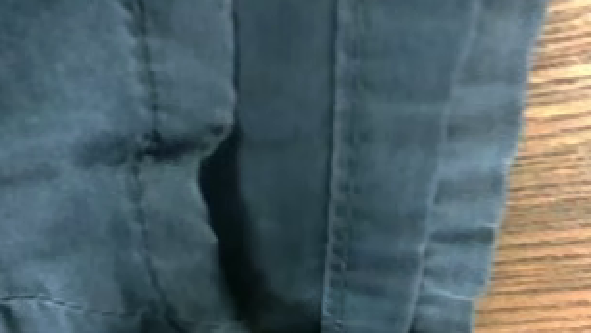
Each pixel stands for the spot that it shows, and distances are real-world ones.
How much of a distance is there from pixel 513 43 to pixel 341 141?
2.2cm

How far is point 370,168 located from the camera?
7.7 cm

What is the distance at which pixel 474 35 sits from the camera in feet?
0.23

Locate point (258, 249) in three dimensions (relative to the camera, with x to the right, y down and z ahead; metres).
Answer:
(-0.005, 0.011, 0.087)

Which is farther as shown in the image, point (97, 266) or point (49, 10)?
point (97, 266)

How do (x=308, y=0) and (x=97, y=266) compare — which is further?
(x=97, y=266)

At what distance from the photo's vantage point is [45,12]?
0.07 meters

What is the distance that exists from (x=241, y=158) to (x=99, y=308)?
0.04 metres

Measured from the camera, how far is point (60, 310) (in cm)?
9.7

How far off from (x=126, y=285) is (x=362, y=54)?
5.0 centimetres

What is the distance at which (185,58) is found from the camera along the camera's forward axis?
0.07 m

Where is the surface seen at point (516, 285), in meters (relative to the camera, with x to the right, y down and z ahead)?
(0.034, 0.018, 0.097)

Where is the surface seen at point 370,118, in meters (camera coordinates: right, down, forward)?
(0.009, -0.006, 0.074)

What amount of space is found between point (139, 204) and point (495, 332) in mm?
61

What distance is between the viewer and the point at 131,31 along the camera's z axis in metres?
0.07

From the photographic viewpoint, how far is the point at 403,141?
0.247 ft

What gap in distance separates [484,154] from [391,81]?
17 millimetres

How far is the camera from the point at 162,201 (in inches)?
3.32

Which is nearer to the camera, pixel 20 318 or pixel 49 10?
pixel 49 10

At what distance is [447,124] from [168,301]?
0.05 m

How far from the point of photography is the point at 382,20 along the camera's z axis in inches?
2.65
